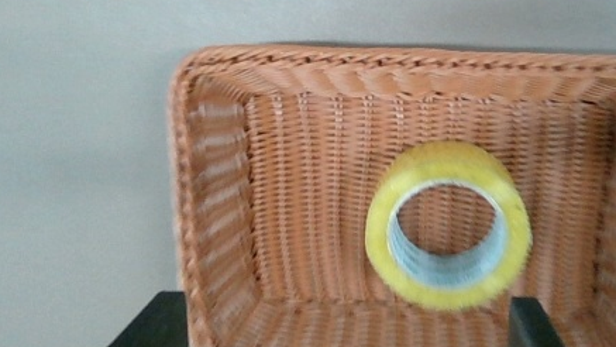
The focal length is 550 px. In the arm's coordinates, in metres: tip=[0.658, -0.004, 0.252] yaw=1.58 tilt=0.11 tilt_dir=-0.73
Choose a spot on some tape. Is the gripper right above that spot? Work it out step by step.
Tape: pixel (461, 279)
Where the gripper would land: (394, 145)
Error right in the picture ≈ 0.049 m
Error up in the picture ≈ -0.091 m
Picture right, in the arm's axes = (cos(yaw), sin(yaw)) = (cos(1.58), sin(1.58)) = (-0.009, 1.000)
Picture up, in the arm's axes = (-sin(yaw), cos(yaw)) = (-1.000, -0.009)
Move = error right × picture right + error up × picture up = 0.049 × (-0.009, 1.000) + (-0.091) × (-1.000, -0.009) = (0.091, 0.050) m
Target = tip + move = (0.658, -0.004) + (0.091, 0.050) = (0.749, 0.046) m
Distance to move = √(0.091² + 0.050²) = 0.104 m
Lined up (within 0.02 m)? 0.104 ≥ 0.02, so no
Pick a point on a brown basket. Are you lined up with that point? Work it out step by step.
Brown basket: pixel (289, 131)
Where the gripper would land: (394, 145)
Error right in the picture ≈ -0.081 m
Error up in the picture ≈ 0.012 m
Picture right, in the arm's axes = (cos(yaw), sin(yaw)) = (cos(1.58), sin(1.58)) = (-0.009, 1.000)
Picture up, in the arm's axes = (-sin(yaw), cos(yaw)) = (-1.000, -0.009)
Move = error right × picture right + error up × picture up = -0.081 × (-0.009, 1.000) + 0.012 × (-1.000, -0.009) = (-0.011, -0.081) m
Target = tip + move = (0.658, -0.004) + (-0.011, -0.081) = (0.647, -0.085) m
Distance to move = √((-0.011)² + (-0.081)²) = 0.082 m
Lined up (within 0.02 m)? 0.082 ≥ 0.02, so no
